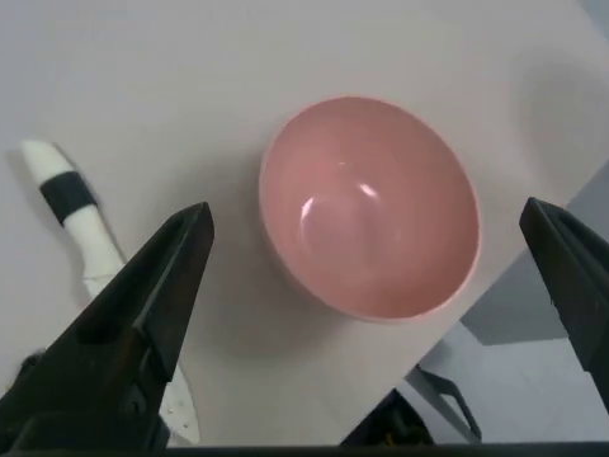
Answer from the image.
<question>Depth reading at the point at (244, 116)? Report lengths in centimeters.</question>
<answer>~33.1 centimeters</answer>
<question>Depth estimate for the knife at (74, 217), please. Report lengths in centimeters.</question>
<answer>~25.8 centimeters</answer>
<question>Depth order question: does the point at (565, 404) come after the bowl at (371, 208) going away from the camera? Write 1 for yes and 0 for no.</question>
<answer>1</answer>
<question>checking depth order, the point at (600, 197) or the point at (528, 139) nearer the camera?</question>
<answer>the point at (528, 139)</answer>
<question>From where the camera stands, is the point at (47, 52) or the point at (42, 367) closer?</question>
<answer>the point at (42, 367)</answer>
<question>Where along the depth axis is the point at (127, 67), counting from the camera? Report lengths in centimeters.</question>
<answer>~31.4 centimeters</answer>
